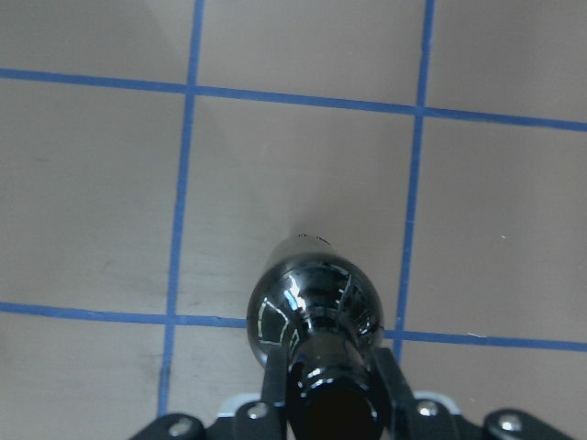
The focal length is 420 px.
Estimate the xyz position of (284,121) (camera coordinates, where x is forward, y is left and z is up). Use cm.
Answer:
(44.4, 1.3, 10.2)

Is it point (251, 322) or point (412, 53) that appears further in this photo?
point (412, 53)

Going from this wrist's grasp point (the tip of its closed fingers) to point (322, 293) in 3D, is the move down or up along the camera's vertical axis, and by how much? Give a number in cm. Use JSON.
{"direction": "up", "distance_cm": 2.1}

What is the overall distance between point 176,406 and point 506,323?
0.36 meters

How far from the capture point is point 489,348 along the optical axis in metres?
0.46

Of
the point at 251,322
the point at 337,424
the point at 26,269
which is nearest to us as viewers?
the point at 337,424

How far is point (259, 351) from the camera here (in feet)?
0.72

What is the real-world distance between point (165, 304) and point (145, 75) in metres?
0.24

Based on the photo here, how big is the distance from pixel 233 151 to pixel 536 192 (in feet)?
1.07

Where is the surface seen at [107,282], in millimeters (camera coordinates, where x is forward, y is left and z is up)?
(439, 197, -66)

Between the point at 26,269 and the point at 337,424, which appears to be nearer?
the point at 337,424

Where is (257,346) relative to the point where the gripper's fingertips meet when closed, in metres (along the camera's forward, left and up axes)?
(0.059, 0.033, -0.008)

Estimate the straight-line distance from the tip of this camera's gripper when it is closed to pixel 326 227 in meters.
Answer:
0.29

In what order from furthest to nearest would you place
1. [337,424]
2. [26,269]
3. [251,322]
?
[26,269], [251,322], [337,424]

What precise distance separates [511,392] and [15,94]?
61.0 cm

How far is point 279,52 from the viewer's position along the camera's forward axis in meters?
0.44

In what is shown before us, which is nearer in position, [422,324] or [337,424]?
[337,424]

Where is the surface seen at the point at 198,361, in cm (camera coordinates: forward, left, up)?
(44.4, 10.4, -14.9)

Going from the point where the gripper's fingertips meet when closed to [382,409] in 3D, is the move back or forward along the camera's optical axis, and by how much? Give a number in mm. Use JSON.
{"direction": "back", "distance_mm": 25}

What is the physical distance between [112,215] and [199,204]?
0.09 m

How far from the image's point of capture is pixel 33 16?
0.43m

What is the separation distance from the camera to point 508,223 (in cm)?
45.5

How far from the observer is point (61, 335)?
0.44 meters

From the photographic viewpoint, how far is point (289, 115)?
1.456ft

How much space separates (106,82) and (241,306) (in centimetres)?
27.1

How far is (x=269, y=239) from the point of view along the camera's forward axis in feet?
1.46

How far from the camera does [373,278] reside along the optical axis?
45.0cm
